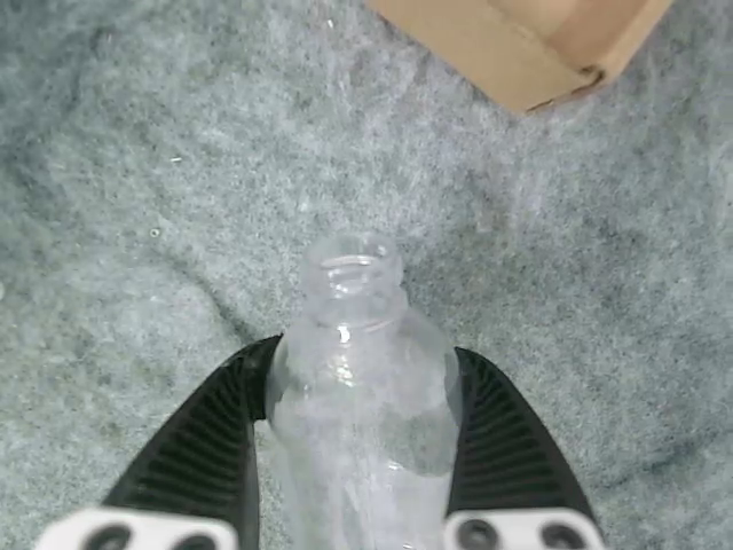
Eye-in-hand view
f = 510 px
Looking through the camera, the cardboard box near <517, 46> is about 12 centimetres away.
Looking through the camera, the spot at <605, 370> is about 18 centimetres away.
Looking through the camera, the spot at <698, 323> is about 18 centimetres away.
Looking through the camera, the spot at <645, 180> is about 17 centimetres away.
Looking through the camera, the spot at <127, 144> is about 16 centimetres away.
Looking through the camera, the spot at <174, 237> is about 16 centimetres away.
